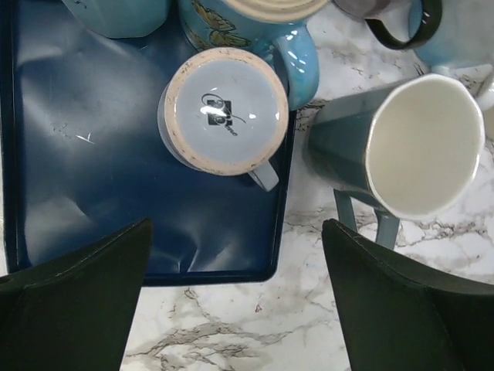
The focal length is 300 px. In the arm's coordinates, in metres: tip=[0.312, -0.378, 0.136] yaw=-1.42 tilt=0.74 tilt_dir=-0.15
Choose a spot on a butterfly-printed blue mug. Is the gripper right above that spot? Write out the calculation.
Butterfly-printed blue mug: at (259, 27)
Where the gripper would land: (206, 188)
Error right in the image: about 0.016 m
Error up in the image: about 0.098 m
Image right, in the arm's axes = (cos(yaw), sin(yaw)) = (cos(-1.42), sin(-1.42)) = (0.150, -0.989)
Image up, in the arm's axes = (-sin(yaw), cos(yaw)) = (0.989, 0.150)
Move = error right * image right + error up * image up = 0.016 * (0.150, -0.989) + 0.098 * (0.989, 0.150) = (0.099, -0.001) m
Target = tip + move = (0.312, -0.378) + (0.099, -0.001) = (0.411, -0.379) m
Distance to move = sqrt(0.099^2 + (-0.001)^2) = 0.099 m
Lined up (within 0.02 m)? 0.099 >= 0.02, so no
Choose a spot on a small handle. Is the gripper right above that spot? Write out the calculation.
Small handle: at (426, 26)
Where the gripper would land: (206, 188)
Error right in the image: about 0.138 m
Error up in the image: about 0.116 m
Image right, in the arm's axes = (cos(yaw), sin(yaw)) = (cos(-1.42), sin(-1.42)) = (0.150, -0.989)
Image up, in the arm's axes = (-sin(yaw), cos(yaw)) = (0.989, 0.150)
Move = error right * image right + error up * image up = 0.138 * (0.150, -0.989) + 0.116 * (0.989, 0.150) = (0.135, -0.119) m
Target = tip + move = (0.312, -0.378) + (0.135, -0.119) = (0.447, -0.497) m
Distance to move = sqrt(0.135^2 + (-0.119)^2) = 0.180 m
Lined up (within 0.02 m)? 0.180 >= 0.02, so no
